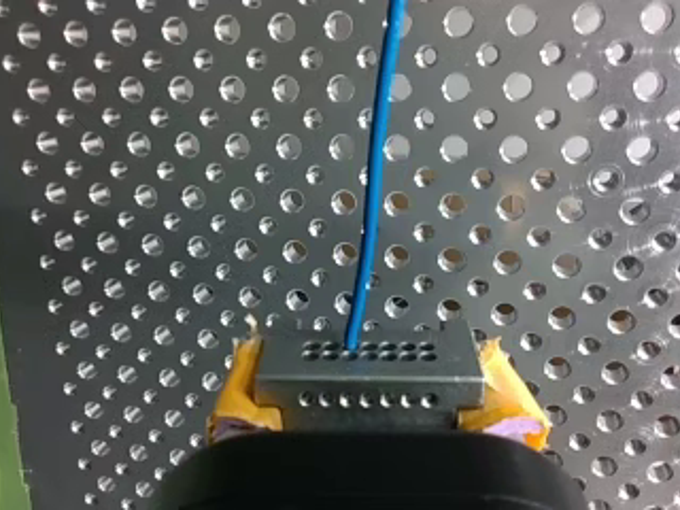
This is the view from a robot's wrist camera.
Which is at less depth: the surface at (226,141) or the surface at (60,445)?
Answer:
I'd say the surface at (226,141).
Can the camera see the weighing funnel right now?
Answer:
no
Tell me the distance from the viewpoint to the surface at (617,355). [mm]
Answer:
About 229mm from the camera.
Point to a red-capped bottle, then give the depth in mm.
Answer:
I can't spot any red-capped bottle.
Where in the image can you see the grey connector?
Answer:
(370,368)
